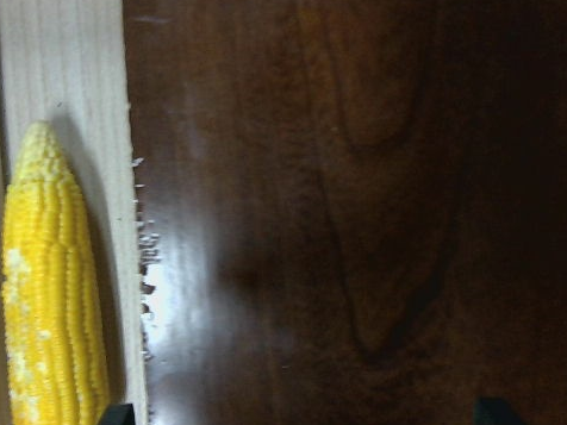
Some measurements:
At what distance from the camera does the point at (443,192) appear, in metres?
0.238
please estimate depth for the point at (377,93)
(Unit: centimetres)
23.6
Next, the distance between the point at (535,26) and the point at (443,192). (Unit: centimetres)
7.8
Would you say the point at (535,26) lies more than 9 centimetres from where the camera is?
Yes.
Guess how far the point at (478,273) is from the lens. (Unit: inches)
9.5
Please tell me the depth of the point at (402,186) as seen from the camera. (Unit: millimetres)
238
